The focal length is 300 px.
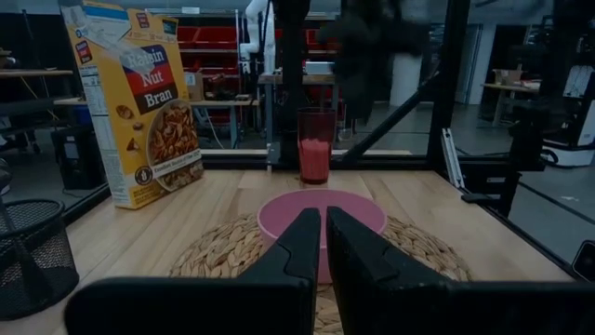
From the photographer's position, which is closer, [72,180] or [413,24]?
[413,24]

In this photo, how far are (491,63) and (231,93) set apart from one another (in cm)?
508.8

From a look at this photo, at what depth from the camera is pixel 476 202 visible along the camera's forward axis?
1.926 feet

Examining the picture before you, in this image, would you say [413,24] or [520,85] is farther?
[520,85]

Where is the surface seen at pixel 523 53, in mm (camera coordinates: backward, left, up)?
(-5337, -4025, 2086)

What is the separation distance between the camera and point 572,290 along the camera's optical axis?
3.5cm

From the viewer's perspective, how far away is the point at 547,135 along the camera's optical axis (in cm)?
72.5

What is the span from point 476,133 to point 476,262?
5.276 m

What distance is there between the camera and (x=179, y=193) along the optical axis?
62.0 centimetres

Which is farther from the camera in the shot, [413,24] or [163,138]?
[163,138]

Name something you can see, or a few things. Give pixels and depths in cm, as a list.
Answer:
- pink cup (316,145): 64.6 cm
- cereal box (139,102): 52.9 cm

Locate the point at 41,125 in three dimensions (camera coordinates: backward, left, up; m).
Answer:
(-3.556, 3.086, 0.534)

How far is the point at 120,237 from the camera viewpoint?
18.00 inches

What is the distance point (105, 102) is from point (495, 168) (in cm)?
87.1

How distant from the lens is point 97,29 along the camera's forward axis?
0.453 m

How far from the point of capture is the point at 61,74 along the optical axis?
3.709m

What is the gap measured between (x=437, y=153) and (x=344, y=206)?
17.69 inches

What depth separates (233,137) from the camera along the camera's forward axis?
128.72 inches
